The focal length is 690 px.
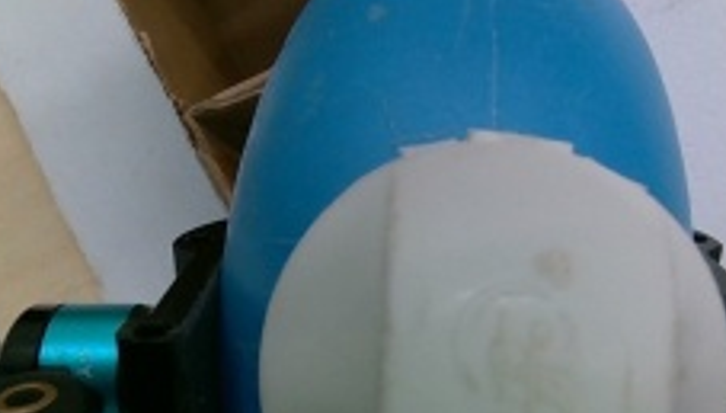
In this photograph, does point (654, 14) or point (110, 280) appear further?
point (110, 280)

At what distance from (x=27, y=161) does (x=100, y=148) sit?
55 millimetres

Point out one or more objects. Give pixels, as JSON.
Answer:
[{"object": "white cap", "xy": [452, 334]}]

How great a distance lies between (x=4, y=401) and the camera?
7.0 centimetres

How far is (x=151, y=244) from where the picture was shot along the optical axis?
15.45 inches

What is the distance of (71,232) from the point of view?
412mm

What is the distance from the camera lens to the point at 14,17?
15.62 inches

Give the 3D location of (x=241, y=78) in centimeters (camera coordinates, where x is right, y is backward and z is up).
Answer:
(-6.4, -37.3, 6.7)

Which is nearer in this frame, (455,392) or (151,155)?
(455,392)

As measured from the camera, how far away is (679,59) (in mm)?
363

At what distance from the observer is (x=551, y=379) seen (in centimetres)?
5.1

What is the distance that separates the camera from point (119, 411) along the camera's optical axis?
8.1cm

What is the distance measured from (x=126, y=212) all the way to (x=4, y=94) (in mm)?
105

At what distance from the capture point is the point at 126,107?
1.286 feet

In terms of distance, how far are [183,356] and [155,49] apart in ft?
0.54

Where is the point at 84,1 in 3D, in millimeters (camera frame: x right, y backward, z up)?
(-154, -393, 113)

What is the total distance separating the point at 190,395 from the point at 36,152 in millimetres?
364
